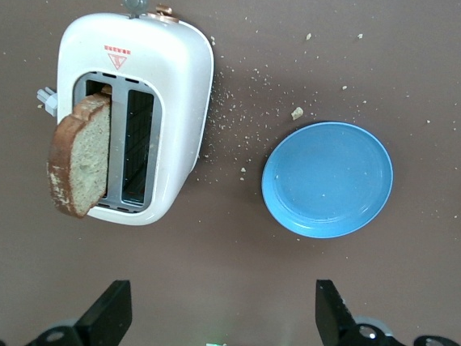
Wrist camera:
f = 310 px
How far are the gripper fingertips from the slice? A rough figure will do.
186mm
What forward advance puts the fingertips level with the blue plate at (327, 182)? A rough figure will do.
337mm
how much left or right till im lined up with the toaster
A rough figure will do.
left 72mm
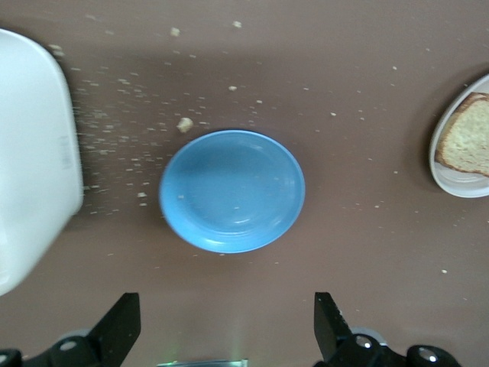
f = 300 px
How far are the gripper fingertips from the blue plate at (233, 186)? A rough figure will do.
267mm
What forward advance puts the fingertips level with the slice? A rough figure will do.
276mm
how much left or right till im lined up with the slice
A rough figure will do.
right 326mm
